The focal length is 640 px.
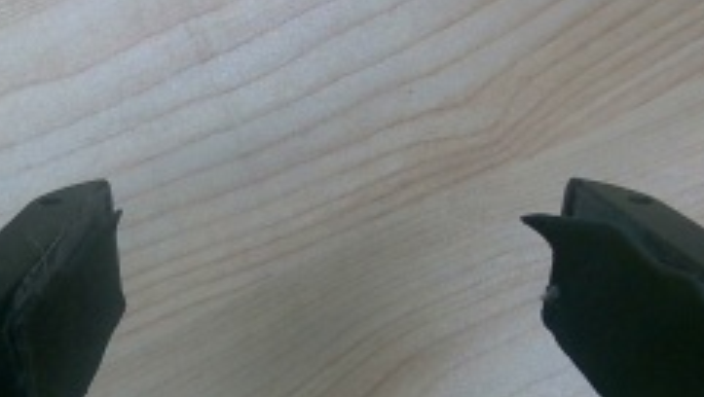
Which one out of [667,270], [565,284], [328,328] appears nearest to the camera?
[667,270]

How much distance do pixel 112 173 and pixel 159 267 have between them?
1.03 inches

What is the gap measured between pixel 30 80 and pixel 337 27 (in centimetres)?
7.9

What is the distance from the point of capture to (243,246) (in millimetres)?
152

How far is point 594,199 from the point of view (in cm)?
10.0

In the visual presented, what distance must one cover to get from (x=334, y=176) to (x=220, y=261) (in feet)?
0.11

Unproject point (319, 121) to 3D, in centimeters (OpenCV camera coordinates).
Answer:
(-0.8, -1.9, 15.8)

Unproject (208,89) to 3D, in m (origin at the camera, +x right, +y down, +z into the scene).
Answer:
(-0.036, -0.027, 0.158)

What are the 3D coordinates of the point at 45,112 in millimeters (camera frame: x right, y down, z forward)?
(-77, -22, 154)

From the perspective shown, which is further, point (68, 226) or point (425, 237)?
point (425, 237)

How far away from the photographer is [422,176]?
15.8cm

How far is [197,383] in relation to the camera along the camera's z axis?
0.476ft

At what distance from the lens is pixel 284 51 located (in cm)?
16.1

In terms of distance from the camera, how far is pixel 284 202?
154 millimetres

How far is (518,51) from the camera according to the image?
0.17m

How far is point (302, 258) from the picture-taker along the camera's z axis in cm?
15.2

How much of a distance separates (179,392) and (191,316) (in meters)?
0.02

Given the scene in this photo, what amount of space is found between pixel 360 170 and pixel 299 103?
0.02 metres

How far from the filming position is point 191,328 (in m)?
0.15

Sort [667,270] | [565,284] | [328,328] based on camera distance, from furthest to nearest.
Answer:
[328,328] > [565,284] > [667,270]

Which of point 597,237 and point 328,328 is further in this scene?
point 328,328

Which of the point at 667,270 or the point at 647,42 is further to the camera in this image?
the point at 647,42

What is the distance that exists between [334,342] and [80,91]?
89 millimetres
